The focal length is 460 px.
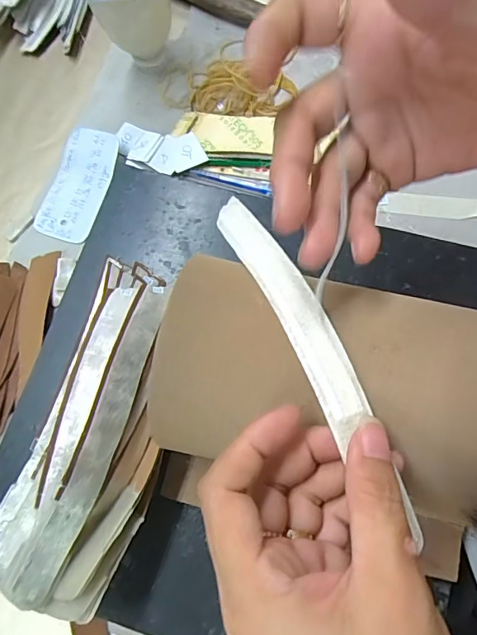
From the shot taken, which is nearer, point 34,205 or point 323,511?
point 323,511

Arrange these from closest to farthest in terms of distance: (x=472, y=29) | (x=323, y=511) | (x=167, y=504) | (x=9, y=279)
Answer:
(x=472, y=29)
(x=323, y=511)
(x=167, y=504)
(x=9, y=279)

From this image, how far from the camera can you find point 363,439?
17.0 cm

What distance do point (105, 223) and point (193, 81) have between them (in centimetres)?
18.6

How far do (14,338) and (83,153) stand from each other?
174 millimetres

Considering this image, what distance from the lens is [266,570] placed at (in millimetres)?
143

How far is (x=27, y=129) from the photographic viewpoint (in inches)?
17.34

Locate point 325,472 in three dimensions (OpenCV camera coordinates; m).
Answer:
(0.035, 0.063, 0.188)

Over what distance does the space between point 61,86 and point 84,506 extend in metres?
0.396

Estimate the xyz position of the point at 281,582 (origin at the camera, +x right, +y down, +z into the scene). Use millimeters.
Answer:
(13, 81, 141)

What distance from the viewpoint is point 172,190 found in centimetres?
35.9

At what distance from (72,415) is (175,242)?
0.487ft

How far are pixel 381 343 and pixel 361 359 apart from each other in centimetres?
1.1

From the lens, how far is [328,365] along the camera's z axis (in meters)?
0.186

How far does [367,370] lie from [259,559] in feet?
0.275

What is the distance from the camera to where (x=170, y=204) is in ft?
1.169

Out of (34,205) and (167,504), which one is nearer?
(167,504)

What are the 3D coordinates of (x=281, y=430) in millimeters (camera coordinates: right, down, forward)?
(16, 41, 167)

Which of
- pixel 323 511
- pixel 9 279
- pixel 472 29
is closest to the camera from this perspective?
pixel 472 29

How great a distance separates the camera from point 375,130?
18.8cm

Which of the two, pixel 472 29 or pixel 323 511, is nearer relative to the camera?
pixel 472 29

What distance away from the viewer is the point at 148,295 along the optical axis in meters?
0.307

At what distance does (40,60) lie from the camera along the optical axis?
454mm
